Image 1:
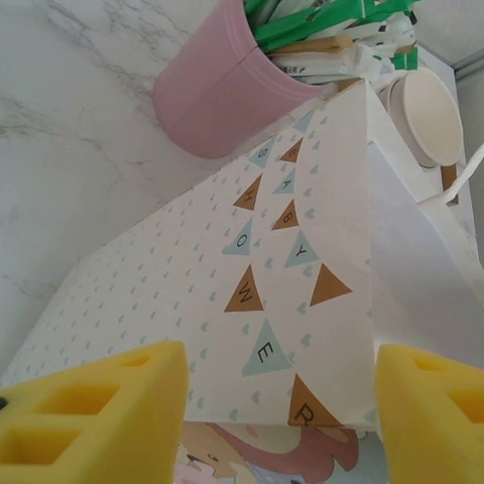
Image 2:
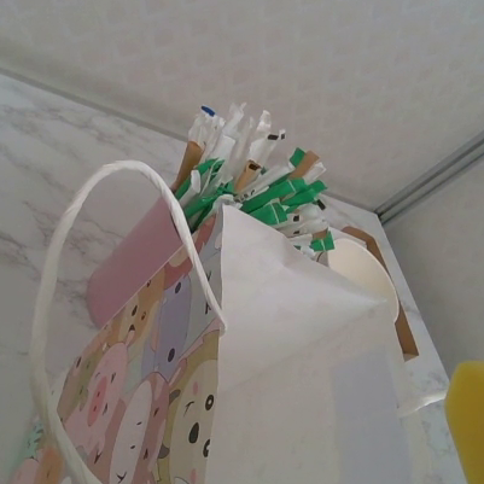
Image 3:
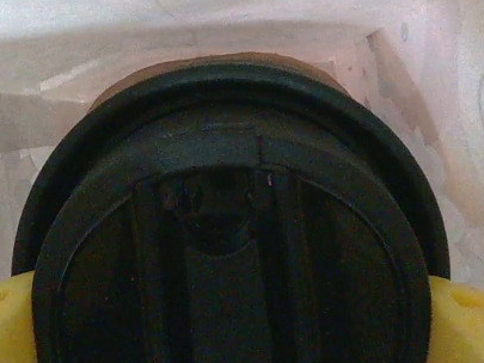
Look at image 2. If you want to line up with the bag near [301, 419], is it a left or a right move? Right, judging by the image.
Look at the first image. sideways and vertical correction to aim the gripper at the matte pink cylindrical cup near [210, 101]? That's 2.5 inches to the left and 0.6 inches up.
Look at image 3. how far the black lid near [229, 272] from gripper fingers The black lid near [229, 272] is 0.9 inches away.
